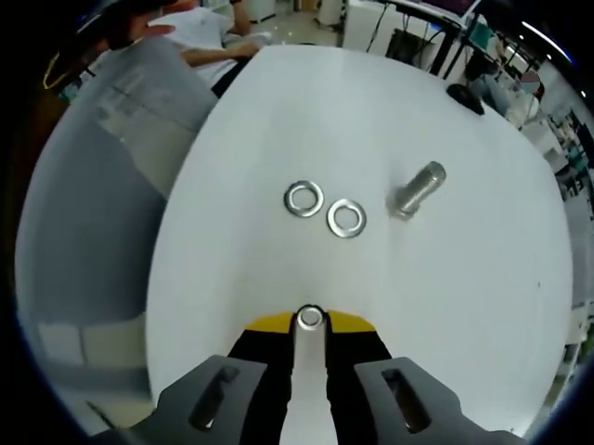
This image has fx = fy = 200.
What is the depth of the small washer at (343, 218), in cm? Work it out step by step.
True span ~ 3.5 cm
Edges: (327, 218), (366, 218)
Span in pixels = 366 - 327 = 39 px
Depth = focal length * true span / span in pixels = 200 * 3.5 / 39 = 17.9 cm
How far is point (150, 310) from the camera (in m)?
0.141
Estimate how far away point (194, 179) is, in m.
0.184
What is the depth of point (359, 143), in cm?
19.6
